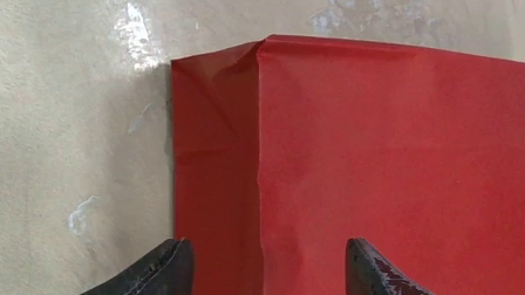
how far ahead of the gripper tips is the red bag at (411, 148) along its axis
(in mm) 63
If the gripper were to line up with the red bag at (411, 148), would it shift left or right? right
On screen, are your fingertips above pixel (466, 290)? yes
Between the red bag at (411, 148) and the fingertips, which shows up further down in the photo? the fingertips
